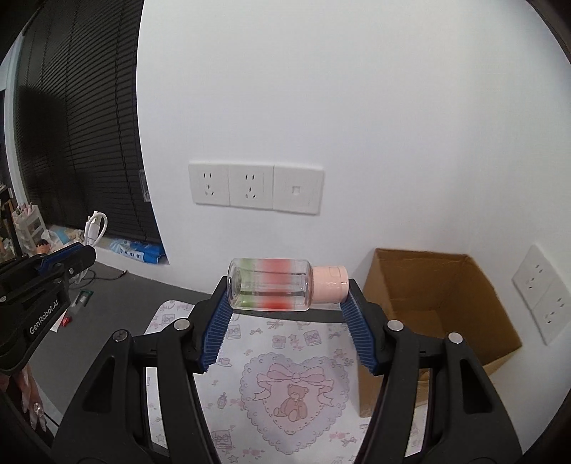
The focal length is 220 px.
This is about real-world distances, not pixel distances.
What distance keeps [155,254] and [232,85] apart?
47.8cm

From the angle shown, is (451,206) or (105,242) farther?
(105,242)

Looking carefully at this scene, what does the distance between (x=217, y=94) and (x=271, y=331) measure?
20.28 inches

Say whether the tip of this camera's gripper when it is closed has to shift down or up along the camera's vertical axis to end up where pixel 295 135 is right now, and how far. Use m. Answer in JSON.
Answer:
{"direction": "up", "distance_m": 0.183}

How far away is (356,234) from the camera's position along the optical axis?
42.1 cm

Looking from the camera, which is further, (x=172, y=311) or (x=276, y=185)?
(x=172, y=311)

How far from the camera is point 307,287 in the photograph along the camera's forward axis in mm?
102

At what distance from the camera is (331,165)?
35.8 cm

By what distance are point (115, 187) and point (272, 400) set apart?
666mm

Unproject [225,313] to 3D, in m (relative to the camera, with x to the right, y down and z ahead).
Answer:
(-0.030, 0.043, 0.098)

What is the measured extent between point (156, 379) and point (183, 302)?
242 mm

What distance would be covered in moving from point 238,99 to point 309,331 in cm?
51.6

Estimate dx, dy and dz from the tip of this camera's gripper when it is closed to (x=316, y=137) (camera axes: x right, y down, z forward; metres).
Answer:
(0.047, -0.180, 0.207)

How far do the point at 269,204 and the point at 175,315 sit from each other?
0.394m

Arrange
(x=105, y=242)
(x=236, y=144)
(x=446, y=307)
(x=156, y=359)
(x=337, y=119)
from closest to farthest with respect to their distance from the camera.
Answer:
(x=156, y=359)
(x=337, y=119)
(x=236, y=144)
(x=446, y=307)
(x=105, y=242)

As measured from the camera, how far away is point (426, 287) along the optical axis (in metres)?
0.465

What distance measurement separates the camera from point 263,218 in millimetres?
428

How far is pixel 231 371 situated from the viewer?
387 mm

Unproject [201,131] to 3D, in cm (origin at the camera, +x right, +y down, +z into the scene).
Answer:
(-15.2, -16.8, 34.9)

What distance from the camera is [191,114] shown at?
1.091 ft

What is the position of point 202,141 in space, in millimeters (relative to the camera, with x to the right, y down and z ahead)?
(-153, -152, 359)

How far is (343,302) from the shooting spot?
0.348 ft

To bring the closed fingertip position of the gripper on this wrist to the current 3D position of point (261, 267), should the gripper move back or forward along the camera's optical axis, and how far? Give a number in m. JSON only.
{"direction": "back", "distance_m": 0.024}

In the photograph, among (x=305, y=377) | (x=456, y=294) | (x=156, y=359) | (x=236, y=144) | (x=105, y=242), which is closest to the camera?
(x=156, y=359)

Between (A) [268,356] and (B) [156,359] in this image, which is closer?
(B) [156,359]

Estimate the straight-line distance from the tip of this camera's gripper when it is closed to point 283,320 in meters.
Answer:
0.437

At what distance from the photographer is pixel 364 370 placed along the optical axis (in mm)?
355
